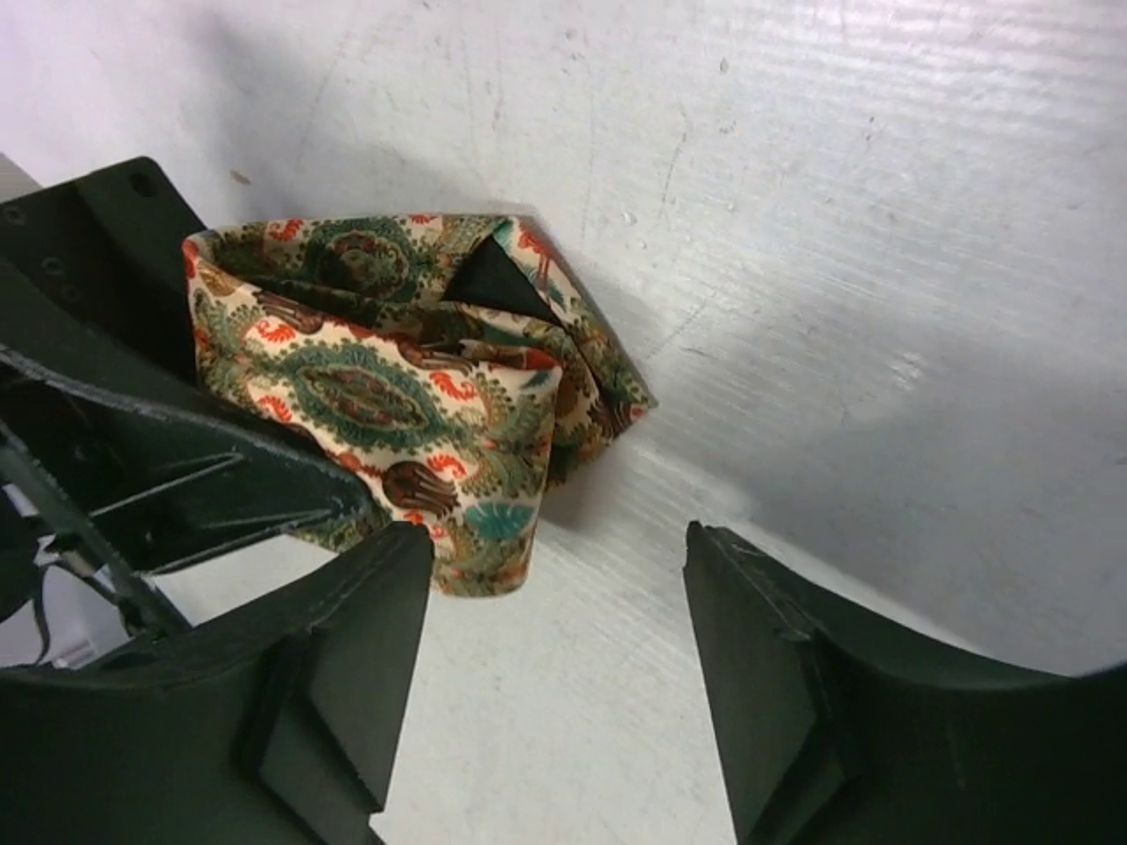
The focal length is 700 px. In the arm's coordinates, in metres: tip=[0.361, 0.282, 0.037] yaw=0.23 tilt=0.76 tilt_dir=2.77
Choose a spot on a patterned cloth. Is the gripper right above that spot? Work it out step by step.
Patterned cloth: pixel (460, 405)
Where the gripper would land: (631, 447)
Gap right in the image ≈ -0.022 m
Gap up in the image ≈ 0.019 m
Image right, in the arm's axes = (cos(yaw), sin(yaw)) = (cos(0.23), sin(0.23)) = (0.974, 0.228)
Image up, in the arm's axes = (-sin(yaw), cos(yaw)) = (-0.228, 0.974)
Move = gap right · image right + gap up · image up = -0.022 · (0.974, 0.228) + 0.019 · (-0.228, 0.974) = (-0.026, 0.013) m
Target = tip + move = (0.361, 0.282) + (-0.026, 0.013) = (0.335, 0.295) m
Length of the move = √((-0.026)² + 0.013²) = 0.029 m
Lined up (within 0.02 m)? 0.029 ≥ 0.02, so no
